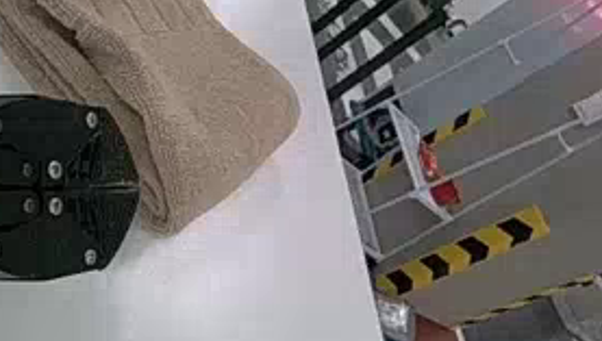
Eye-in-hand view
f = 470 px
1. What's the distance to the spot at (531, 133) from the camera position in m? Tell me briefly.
Roughly 2.06 m from the viewpoint.
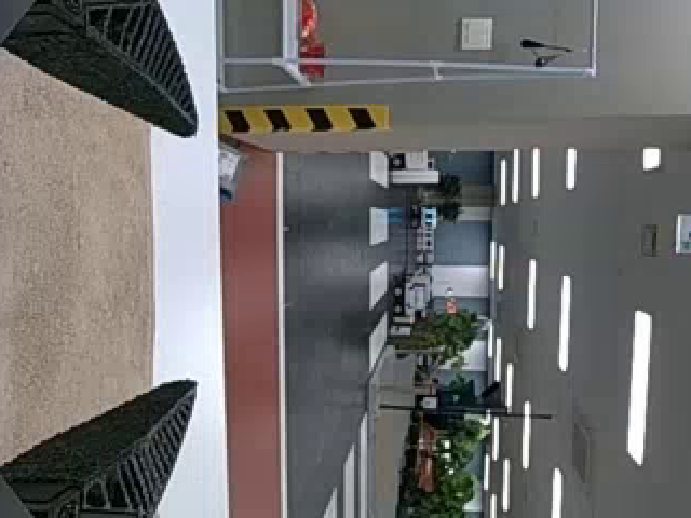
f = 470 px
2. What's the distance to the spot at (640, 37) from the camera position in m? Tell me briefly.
Roughly 1.72 m from the viewpoint.
